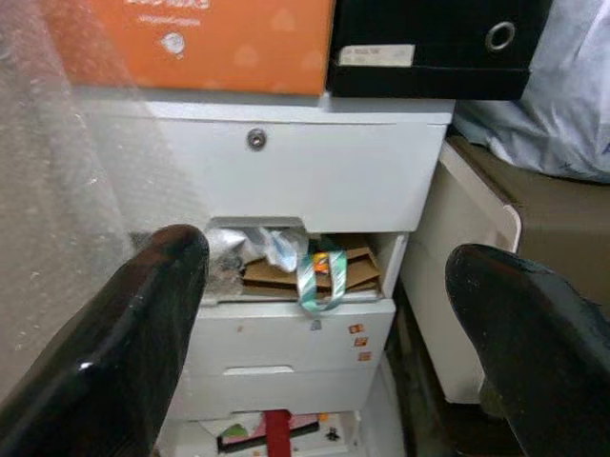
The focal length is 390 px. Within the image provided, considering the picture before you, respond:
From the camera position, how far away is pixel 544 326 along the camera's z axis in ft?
0.215

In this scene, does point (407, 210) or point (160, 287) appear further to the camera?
point (407, 210)

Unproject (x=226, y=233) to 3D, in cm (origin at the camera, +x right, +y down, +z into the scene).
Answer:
(-10.2, 0.7, 49.2)

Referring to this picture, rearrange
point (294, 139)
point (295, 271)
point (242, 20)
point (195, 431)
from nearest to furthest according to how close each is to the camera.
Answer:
point (242, 20), point (294, 139), point (295, 271), point (195, 431)

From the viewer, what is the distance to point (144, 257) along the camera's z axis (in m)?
0.076

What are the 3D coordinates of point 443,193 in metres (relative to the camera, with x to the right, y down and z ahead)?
(0.164, -0.041, 0.467)

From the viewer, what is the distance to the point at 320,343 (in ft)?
2.091

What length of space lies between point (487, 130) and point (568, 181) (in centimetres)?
10.7

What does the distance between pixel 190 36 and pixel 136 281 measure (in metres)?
0.341

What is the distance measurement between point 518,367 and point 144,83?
384 mm

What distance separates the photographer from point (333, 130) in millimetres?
423

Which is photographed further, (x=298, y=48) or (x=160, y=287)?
(x=298, y=48)

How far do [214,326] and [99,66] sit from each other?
0.380 metres

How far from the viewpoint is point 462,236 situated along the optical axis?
1.382 feet

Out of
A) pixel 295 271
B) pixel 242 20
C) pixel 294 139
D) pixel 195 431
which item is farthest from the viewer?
pixel 195 431

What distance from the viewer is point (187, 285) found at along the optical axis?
3.32 inches

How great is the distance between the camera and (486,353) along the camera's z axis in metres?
0.085

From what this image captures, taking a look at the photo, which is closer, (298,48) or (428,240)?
(298,48)

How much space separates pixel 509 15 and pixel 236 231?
0.370 m

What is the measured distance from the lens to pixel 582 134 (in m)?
0.399

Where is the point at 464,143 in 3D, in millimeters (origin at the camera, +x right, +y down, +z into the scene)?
(188, -101, 463)

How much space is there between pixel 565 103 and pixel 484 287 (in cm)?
41.1

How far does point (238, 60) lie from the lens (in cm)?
36.5
